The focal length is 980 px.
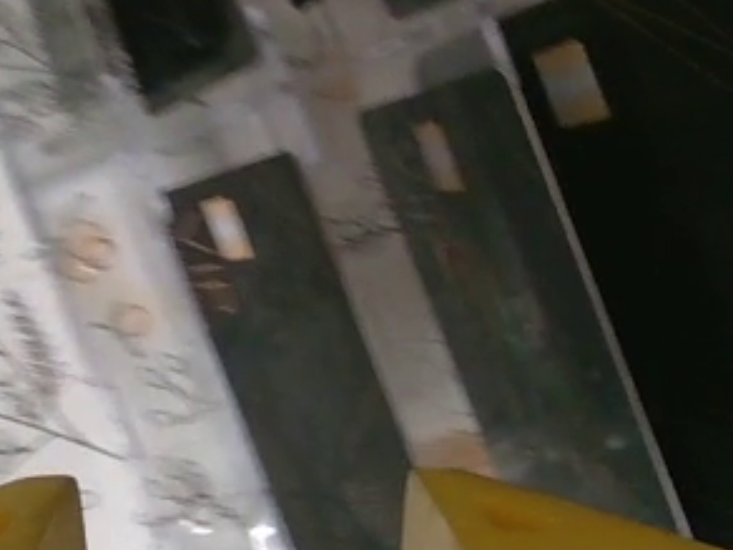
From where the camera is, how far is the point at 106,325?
0.705 ft

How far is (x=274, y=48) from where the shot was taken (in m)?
0.148

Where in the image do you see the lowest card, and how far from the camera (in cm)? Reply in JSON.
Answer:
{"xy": [302, 372], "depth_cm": 17.1}

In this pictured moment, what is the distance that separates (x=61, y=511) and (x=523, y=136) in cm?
7.5

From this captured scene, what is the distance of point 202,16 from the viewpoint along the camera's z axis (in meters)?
0.152

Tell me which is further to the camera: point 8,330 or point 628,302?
point 8,330

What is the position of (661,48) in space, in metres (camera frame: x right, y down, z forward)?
(0.035, -0.028, 0.122)

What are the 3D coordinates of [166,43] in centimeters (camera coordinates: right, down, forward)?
(-3.4, -3.9, 16.1)

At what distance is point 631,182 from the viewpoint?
0.133 metres

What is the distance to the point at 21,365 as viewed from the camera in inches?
8.37

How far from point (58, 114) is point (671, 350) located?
0.441 feet

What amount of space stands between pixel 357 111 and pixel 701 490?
0.071m

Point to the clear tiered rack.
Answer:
[81, 146]

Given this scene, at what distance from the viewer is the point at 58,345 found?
214mm

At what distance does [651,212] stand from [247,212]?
64 millimetres

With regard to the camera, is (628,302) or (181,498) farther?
(181,498)

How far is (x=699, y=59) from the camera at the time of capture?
0.390ft

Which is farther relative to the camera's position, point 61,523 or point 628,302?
point 628,302

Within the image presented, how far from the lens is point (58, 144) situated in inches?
8.19
